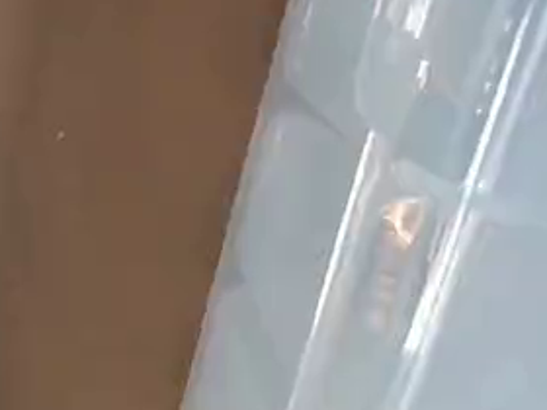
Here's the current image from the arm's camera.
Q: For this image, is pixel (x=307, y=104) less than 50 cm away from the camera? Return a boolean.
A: True
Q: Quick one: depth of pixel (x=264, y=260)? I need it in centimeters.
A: 24.1 cm
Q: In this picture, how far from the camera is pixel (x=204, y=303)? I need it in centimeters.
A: 24.5 cm
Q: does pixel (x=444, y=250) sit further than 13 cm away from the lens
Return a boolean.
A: True
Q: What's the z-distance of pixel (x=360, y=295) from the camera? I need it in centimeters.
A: 23.9 cm
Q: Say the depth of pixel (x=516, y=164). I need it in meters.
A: 0.226 m
